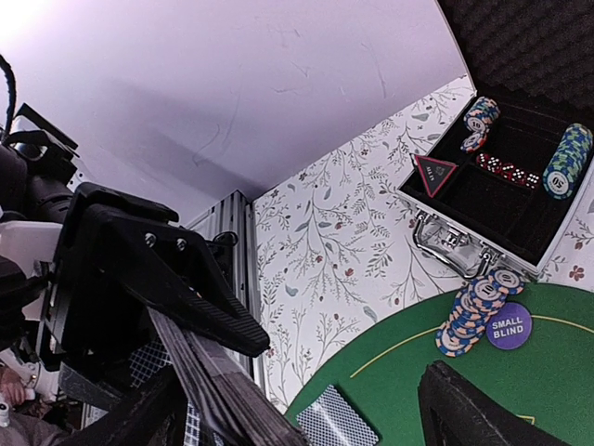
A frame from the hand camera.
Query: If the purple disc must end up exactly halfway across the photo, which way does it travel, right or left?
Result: left
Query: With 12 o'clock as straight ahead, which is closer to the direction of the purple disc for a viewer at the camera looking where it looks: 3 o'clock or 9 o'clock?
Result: 3 o'clock
